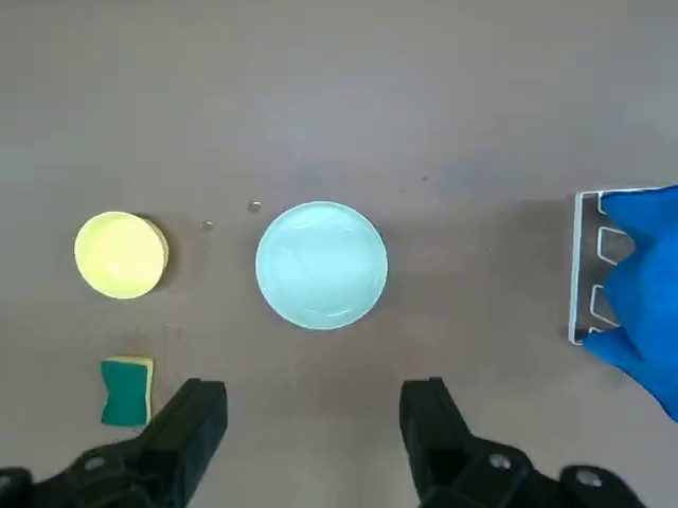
Could a parallel gripper set to 10 centimetres close around the sponge? Return a boolean.
True

Say the depth of the dish.
Around 58.3 centimetres

